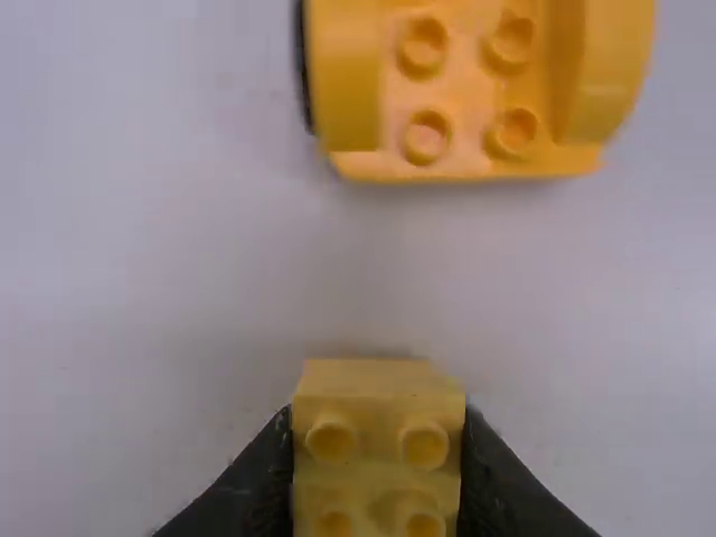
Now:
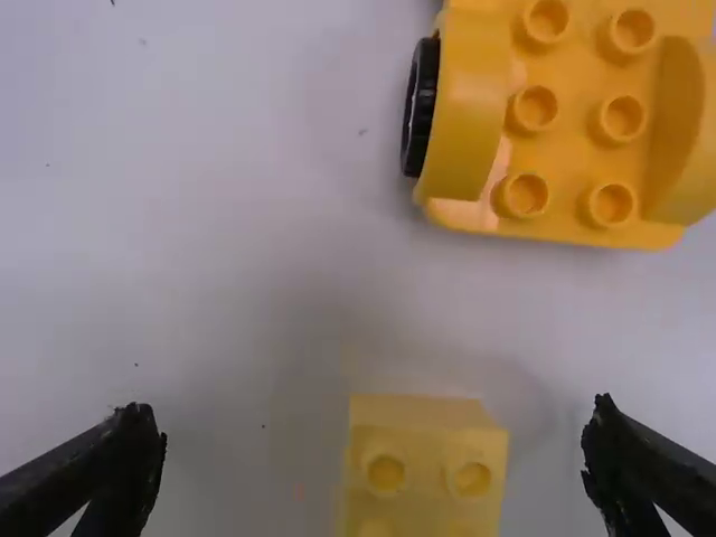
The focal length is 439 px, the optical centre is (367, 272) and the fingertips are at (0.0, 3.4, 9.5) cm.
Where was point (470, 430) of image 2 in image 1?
[420, 391]
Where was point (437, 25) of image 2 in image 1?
out of view
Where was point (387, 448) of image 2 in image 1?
[332, 418]
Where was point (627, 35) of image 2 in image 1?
out of view
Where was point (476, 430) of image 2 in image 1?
[422, 391]
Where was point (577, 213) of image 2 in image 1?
[486, 146]
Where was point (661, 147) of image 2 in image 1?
[558, 62]
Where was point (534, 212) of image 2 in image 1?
[440, 152]
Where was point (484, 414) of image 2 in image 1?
[437, 375]
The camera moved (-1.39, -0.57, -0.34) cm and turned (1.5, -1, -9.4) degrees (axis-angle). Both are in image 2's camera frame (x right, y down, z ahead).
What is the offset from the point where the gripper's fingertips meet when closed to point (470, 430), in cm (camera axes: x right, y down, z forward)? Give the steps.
In image 1: (420, 391)
Lens distortion: small
With the camera's turn undone = (420, 391) rotated by (-1.5, 1, 9.4) degrees = (407, 411)
Shift in x = 407 - 470 = -63 px
Pixels from centre = 407 - 367 = 40 px
Depth = (focal length × move right - pixels from centre × move ahead) / shift = (439 × (-1.39) - 40 × (-0.34)) / (-63) = (-610.21 - (-13.6)) / (-63) = -596.61 / (-63) = 9.5 cm
Right of the camera = (x - centre x) × depth / focal length = (470 - 367) × 9.5 / 439 = 2.2 cm
Down from the camera = (y - centre y) × depth / focal length = (430 - 272) × 9.5 / 439 = 3.4 cm
From the fingertips = (right, down, depth) - fingertips = (2.2, 3.4, 9.5) - (0.0, 3.4, 9.5) = (2.2, 0.0, 0.0) cm
Would the fingertips close on that exact spot? maybe
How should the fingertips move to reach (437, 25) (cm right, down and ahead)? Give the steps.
In image 1: out of view, so can't triangulate
Depth by eye ≈ 8.3 cm
Right of the camera = (x - centre x) × depth / focal length = (437 - 367) × 8.3 / 439 = 1.3 cm
Down from the camera = (y - centre y) × depth / focal length = (25 - 272) × 8.3 / 439 = -4.7 cm
From the fingertips = (right, down, depth) - fingertips = (1.3, -4.7, 8.3) - (0.0, 3.4, 9.5) = (1.3, -8.1, -1.2) cm
Would the fingertips close on that exact spot? no
